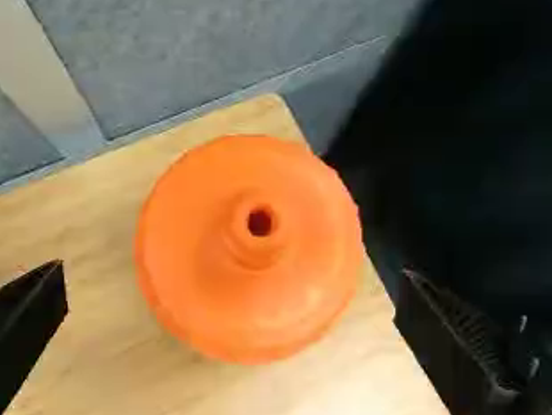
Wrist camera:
Query: depth from camera for the round orange cap located at (250, 257)
Write numbers in words.
Result: One hundred eight millimetres
Query: Before I do anything, I need to know how wide the round orange cap located at (250, 257) is. Write numbers in words.
Result: Sixty-seven millimetres
